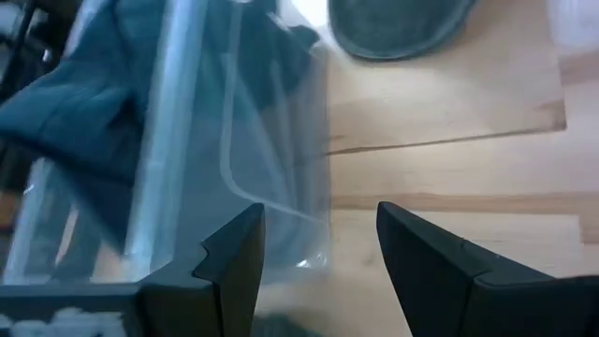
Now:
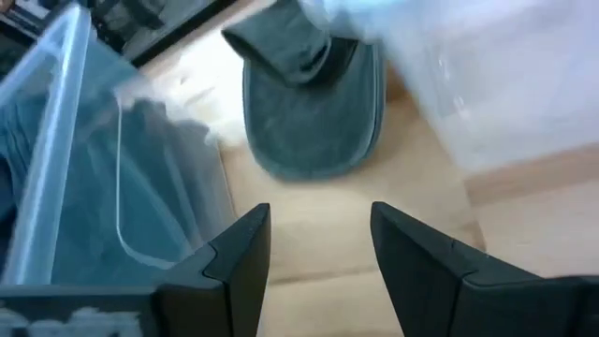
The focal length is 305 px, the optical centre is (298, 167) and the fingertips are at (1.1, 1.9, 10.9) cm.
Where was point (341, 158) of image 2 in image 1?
[423, 36]
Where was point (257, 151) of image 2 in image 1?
[336, 31]
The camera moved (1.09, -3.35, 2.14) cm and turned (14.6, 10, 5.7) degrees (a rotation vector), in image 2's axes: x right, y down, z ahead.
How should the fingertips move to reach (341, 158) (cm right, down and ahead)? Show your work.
Match in image 1: (423, 36)
Lens distortion: small
Without the rotation = (423, 36) rotated by (-14.6, -10, -5.7) degrees = (350, 117)
Disparity in y = 117 - 158 = -41 px
Pixels from centre = 117 - 167 = -50 px
Depth = (focal length × move down - pixels from centre × move ahead) / disparity = (305 × (-3.35) - (-50) × 2.14) / (-41) = (-1021.75 - (-107)) / (-41) = -914.75 / (-41) = 22.3 cm
Right of the camera = (x - centre x) × depth / focal length = (341 - 298) × 22.3 / 305 = 3.1 cm
Down from the camera = (y - centre y) × depth / focal length = (158 - 167) × 22.3 / 305 = -0.7 cm
Offset = (right, down, depth) - fingertips = (3.1, -0.7, 22.3) - (1.1, 1.9, 10.9) = (2.0, -2.6, 11.4) cm
Between the fingers? no
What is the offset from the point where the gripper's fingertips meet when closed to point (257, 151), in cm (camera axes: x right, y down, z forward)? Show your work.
Match in image 1: (336, 31)
Lens distortion: small
Without the rotation = (336, 31) rotated by (-14.6, -10, -5.7) degrees = (273, 116)
Disparity in y = 116 - 151 = -35 px
Pixels from centre = 116 - 167 = -51 px
Depth = (focal length × move down - pixels from centre × move ahead) / disparity = (305 × (-3.35) - (-51) × 2.14) / (-35) = (-1021.75 - (-109.14)) / (-35) = -912.61 / (-35) = 26.1 cm
Right of the camera = (x - centre x) × depth / focal length = (257 - 298) × 26.1 / 305 = -3.5 cm
Down from the camera = (y - centre y) × depth / focal length = (151 - 167) × 26.1 / 305 = -1.4 cm
Offset = (right, down, depth) - fingertips = (-3.5, -1.4, 26.1) - (1.1, 1.9, 10.9) = (-4.6, -3.3, 15.2) cm
Between the fingers? no
